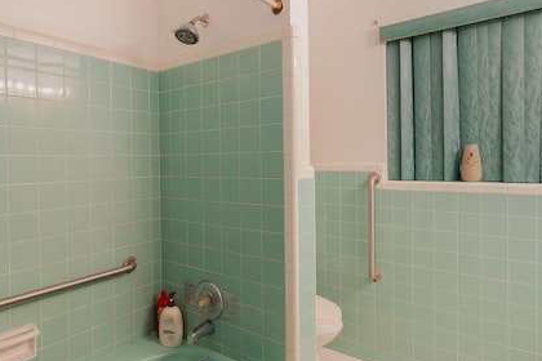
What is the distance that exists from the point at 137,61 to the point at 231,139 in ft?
2.01

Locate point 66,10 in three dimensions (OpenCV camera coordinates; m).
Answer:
(-0.81, -0.67, 1.24)

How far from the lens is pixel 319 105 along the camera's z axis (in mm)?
2342

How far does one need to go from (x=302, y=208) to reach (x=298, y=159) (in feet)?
0.60

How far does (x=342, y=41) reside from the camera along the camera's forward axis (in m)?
2.22

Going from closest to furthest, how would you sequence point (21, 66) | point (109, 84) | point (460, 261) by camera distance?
point (21, 66) < point (109, 84) < point (460, 261)

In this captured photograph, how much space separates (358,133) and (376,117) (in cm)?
14

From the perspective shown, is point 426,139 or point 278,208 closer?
point 278,208

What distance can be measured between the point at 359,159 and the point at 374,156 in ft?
0.32

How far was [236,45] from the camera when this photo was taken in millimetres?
1327

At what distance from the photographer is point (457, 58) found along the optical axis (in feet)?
6.45

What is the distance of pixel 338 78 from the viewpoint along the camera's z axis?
7.42 ft

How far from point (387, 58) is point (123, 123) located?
5.32ft

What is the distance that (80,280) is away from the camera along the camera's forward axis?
1267 millimetres

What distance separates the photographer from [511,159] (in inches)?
72.4

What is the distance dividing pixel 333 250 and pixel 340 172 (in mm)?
520

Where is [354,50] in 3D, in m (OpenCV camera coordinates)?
(0.52, -0.84, 2.19)

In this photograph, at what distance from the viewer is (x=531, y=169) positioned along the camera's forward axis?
1.82 m

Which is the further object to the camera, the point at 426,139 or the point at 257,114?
the point at 426,139

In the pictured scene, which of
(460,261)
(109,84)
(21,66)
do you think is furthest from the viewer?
(460,261)

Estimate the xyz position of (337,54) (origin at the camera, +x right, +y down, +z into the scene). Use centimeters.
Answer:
(43, -84, 225)

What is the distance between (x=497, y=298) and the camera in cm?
185

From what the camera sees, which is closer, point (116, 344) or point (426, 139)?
point (116, 344)
